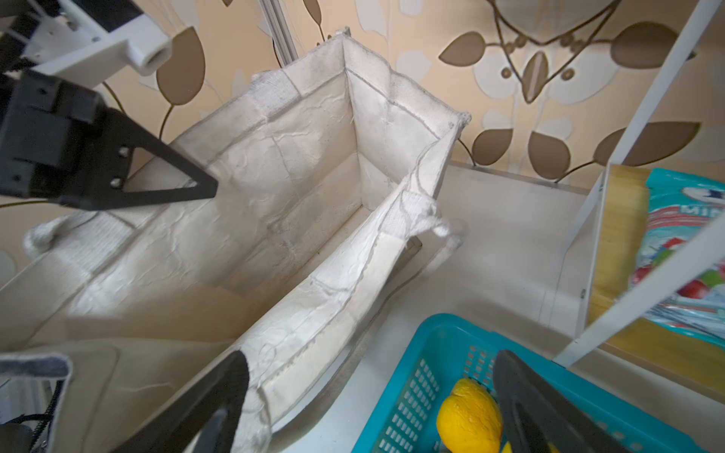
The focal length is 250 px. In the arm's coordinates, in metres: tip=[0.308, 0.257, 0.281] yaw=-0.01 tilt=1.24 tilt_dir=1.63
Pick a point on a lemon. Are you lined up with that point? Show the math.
Lemon: pixel (468, 415)
Where the gripper would land if it went straight down: (416, 441)
Gap right in the image ≈ 0.055 m
Gap up in the image ≈ 0.013 m
Image right, in the arm's axes = (cos(yaw), sin(yaw)) = (cos(-0.01), sin(-0.01)) = (1.000, -0.010)
Image up, in the arm's axes = (-sin(yaw), cos(yaw)) = (0.010, 1.000)
Move = gap right · image right + gap up · image up = 0.055 · (1.000, -0.010) + 0.013 · (0.010, 1.000) = (0.055, 0.012) m
Target = tip + move = (0.308, 0.257) + (0.055, 0.012) = (0.363, 0.269) m
Distance to move = √(0.055² + 0.012²) = 0.056 m
Lined up (within 0.02 m)? 0.056 ≥ 0.02, so no
